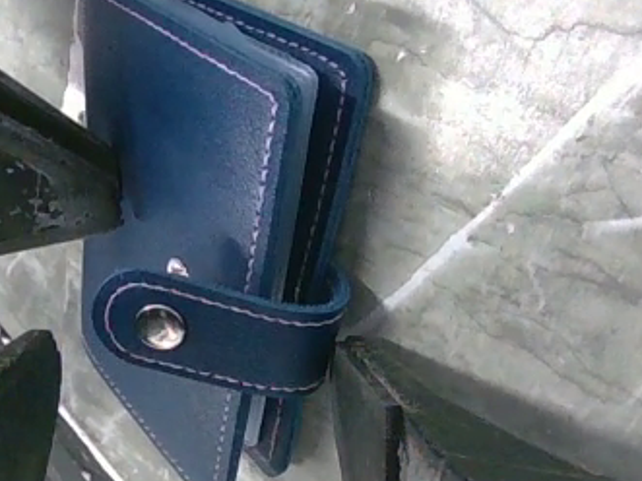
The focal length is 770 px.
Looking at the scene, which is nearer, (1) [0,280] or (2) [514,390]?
(2) [514,390]

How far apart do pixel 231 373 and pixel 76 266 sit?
116 mm

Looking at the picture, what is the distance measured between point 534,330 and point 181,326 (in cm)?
5.9

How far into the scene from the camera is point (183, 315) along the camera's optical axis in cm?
13.2

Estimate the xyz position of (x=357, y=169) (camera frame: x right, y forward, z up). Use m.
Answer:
(0.006, 0.143, 0.013)

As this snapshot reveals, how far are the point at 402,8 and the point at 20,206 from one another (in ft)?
0.279

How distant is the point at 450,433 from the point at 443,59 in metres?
0.060

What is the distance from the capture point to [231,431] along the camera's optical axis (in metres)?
0.154

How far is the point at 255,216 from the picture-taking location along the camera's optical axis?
13.3cm

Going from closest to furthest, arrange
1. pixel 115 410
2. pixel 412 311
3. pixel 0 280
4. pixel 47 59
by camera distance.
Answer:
pixel 412 311 → pixel 47 59 → pixel 115 410 → pixel 0 280

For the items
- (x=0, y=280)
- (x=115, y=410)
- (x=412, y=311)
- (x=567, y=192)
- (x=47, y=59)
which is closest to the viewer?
(x=567, y=192)

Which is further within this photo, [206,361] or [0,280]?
[0,280]

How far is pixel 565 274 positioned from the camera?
12.1 centimetres

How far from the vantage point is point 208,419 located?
0.522 ft

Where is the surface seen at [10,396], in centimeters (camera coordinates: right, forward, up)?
(-4.5, 10.7, -2.3)

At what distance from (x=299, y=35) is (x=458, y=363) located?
6.5 cm

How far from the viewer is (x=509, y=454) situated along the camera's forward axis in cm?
8.8

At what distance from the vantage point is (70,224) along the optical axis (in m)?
0.158

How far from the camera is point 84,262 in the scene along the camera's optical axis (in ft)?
0.646

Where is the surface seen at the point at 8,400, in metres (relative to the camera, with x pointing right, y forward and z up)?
(-0.045, 0.105, -0.023)

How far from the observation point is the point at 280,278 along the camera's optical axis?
5.49 inches

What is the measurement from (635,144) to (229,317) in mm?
69

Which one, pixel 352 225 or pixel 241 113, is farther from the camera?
pixel 352 225
